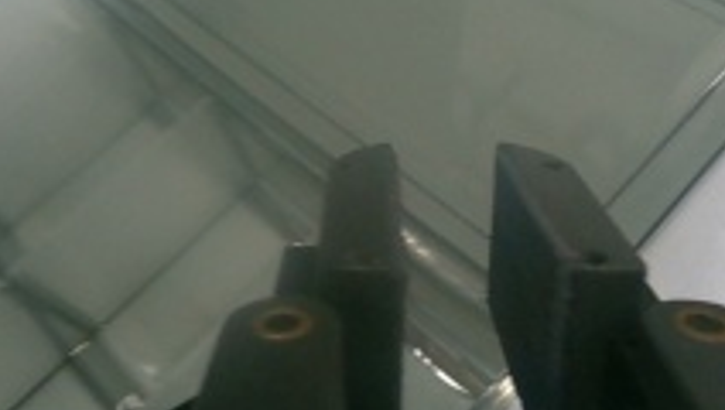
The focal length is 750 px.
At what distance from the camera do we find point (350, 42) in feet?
0.78

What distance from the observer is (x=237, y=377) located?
0.07m

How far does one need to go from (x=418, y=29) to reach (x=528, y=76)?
39 mm

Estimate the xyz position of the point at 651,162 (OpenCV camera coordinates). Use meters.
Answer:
(0.078, -0.012, 0.200)

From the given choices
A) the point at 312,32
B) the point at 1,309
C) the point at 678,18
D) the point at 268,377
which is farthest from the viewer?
the point at 312,32

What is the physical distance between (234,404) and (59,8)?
220mm

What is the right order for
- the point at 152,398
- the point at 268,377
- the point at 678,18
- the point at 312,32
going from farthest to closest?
1. the point at 312,32
2. the point at 678,18
3. the point at 152,398
4. the point at 268,377

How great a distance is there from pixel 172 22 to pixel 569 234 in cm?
20.9

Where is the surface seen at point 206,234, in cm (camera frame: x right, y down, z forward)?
(-4.4, 0.8, 21.2)

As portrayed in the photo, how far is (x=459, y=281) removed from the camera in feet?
0.63

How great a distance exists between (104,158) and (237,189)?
49mm

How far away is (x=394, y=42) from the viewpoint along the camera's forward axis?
23.4 cm

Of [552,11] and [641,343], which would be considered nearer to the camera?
[641,343]

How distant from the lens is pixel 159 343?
0.656ft

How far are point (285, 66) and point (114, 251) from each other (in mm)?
83

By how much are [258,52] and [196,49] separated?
2.2 centimetres

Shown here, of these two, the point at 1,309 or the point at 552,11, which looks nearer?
the point at 1,309

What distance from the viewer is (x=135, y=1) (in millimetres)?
264

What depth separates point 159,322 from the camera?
0.20 metres

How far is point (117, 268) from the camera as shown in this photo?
0.639 ft

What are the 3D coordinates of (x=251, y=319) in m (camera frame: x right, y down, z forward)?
(-0.011, 0.011, 0.073)

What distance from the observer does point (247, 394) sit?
0.206 feet
